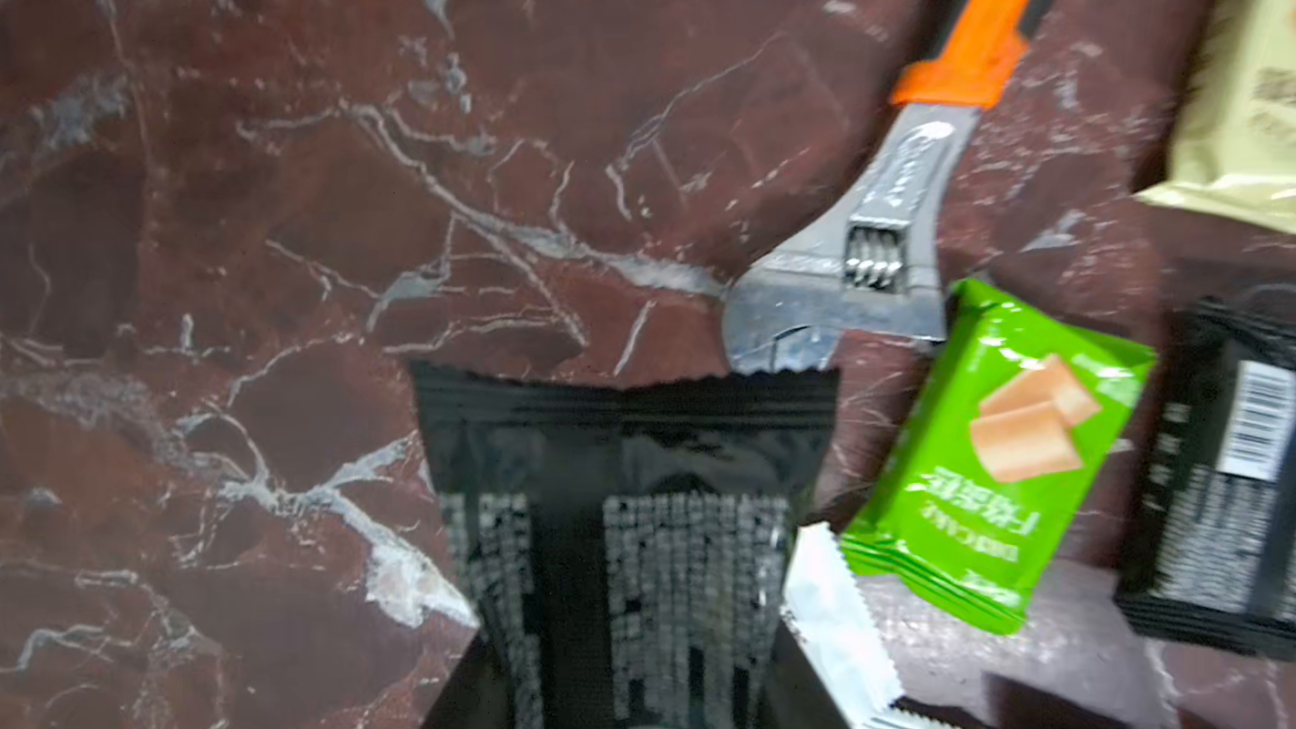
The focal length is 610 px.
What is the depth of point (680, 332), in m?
0.171
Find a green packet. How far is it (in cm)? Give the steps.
Pixel: (1027, 399)
Opposite edges: (929, 599), (1057, 322)
Apparent size = √((1057 − 929)² + (599 − 322)²) = 305 px
True size ≈ 7.5 cm
Distance from the camera = focal length × true size ÷ apparent size = 610 × 7.5 ÷ 305 = 15.0 cm
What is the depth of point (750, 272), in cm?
15.6
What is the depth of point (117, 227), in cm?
17.4
